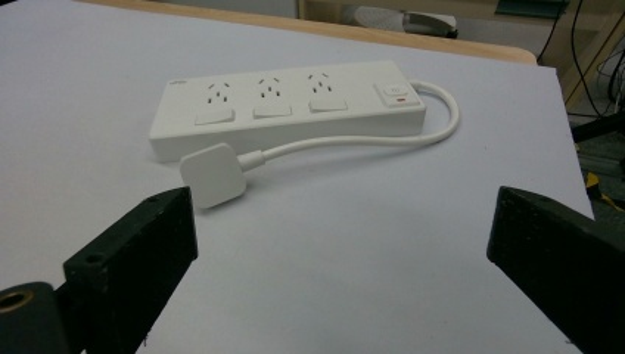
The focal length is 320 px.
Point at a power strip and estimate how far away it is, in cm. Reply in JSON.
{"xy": [254, 111], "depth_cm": 24.7}
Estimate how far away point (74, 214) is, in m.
0.212
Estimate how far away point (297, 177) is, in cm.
23.3
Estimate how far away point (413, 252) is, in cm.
18.7
